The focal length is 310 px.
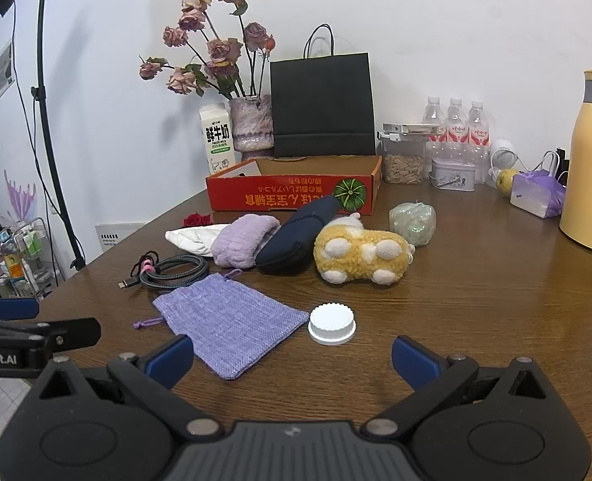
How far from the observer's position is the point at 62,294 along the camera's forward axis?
1.171 ft

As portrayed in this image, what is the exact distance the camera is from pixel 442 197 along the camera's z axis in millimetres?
597

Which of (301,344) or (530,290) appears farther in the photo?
(530,290)

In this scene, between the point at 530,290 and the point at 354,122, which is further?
the point at 354,122

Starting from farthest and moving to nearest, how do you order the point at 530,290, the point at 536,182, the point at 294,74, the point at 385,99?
the point at 385,99, the point at 294,74, the point at 536,182, the point at 530,290

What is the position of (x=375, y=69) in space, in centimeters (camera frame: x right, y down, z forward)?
(21.1, -46.6, 70.9)

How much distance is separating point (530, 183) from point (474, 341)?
469mm

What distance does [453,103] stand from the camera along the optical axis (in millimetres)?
667

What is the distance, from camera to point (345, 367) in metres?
0.22

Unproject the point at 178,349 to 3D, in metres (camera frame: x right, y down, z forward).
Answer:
(-0.046, 0.043, 0.108)

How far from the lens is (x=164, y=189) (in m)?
1.04

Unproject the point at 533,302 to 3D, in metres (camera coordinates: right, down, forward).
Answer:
(0.259, 0.061, 0.251)

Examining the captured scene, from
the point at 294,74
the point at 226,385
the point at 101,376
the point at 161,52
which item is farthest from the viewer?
the point at 161,52

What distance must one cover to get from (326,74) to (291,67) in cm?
9.0

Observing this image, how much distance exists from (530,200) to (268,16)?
2.705ft

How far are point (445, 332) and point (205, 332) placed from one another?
0.22 m

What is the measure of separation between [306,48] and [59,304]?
0.82 m

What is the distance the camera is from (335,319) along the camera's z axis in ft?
0.81

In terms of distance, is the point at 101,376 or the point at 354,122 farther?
the point at 354,122

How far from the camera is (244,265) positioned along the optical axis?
0.36 metres

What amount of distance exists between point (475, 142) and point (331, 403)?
74.8 cm

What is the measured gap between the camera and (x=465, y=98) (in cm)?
66.6

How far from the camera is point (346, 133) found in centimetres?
69.6
